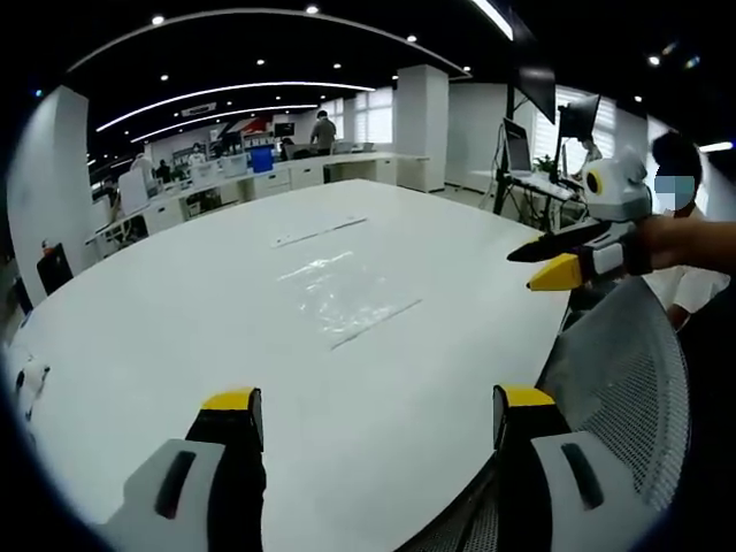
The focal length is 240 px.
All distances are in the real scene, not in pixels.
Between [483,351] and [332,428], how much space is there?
0.213 metres

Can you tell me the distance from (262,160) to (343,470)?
257.1 cm

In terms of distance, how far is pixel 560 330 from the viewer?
31.2 centimetres

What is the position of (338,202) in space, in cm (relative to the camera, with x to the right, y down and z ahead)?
(-13.7, -28.5, 89.4)

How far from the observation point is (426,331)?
0.330m

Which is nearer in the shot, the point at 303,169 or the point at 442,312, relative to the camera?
the point at 442,312

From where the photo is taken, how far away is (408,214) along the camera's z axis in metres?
0.775

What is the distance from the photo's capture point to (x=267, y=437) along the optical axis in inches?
7.48

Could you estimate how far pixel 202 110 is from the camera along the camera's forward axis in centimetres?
340.9

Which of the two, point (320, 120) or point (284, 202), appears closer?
point (284, 202)

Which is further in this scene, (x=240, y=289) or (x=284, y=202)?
(x=284, y=202)

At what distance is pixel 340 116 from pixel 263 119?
7.295ft

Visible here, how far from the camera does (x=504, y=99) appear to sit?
3218 mm

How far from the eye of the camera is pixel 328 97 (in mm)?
5516

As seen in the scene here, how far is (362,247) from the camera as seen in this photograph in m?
0.553

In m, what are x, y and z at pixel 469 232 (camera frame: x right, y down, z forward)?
(0.273, -0.129, 0.656)

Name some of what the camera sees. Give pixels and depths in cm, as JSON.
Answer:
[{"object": "desk", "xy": [173, 286], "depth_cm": 40.9}, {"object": "resealable bag", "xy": [339, 292], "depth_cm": 40.7}]

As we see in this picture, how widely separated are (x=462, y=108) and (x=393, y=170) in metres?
2.607
